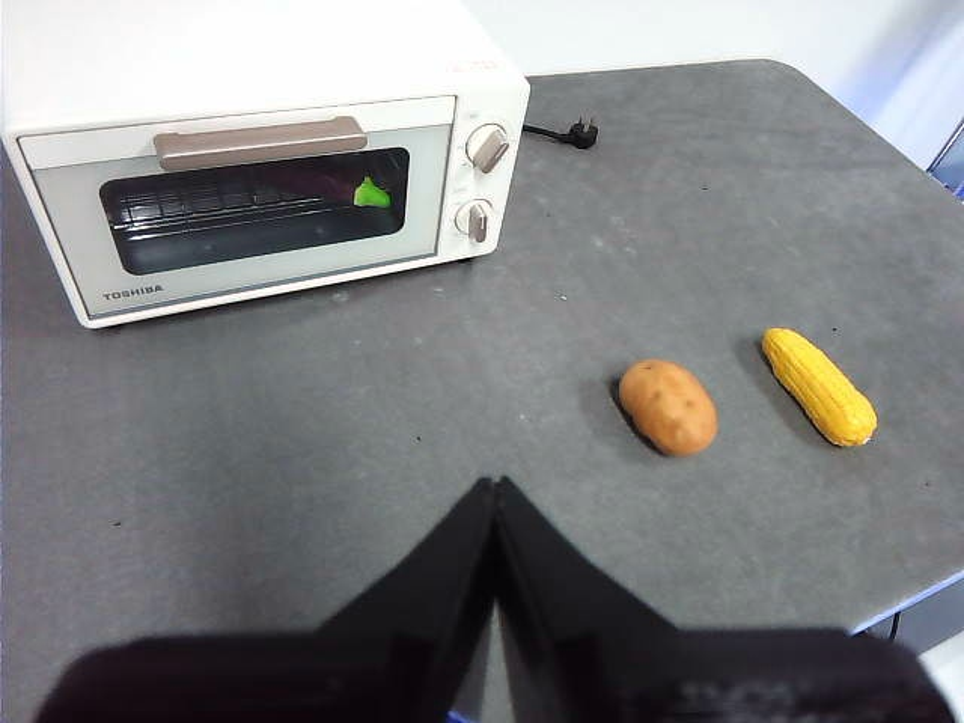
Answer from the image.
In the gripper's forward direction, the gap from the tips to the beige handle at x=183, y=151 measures 347 mm.
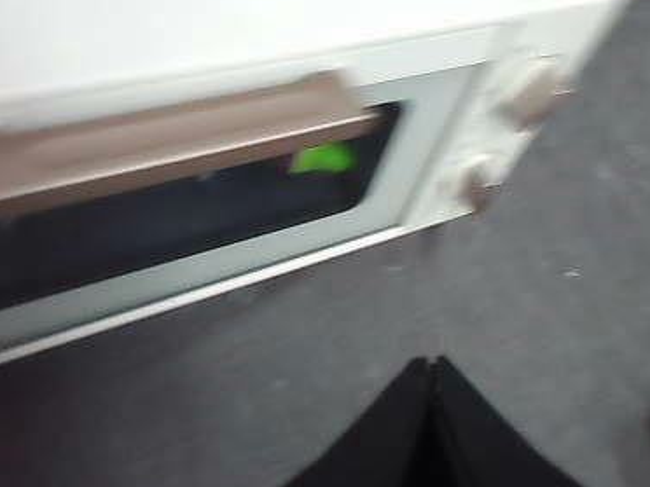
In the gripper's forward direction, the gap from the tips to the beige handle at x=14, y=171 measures 126 mm.
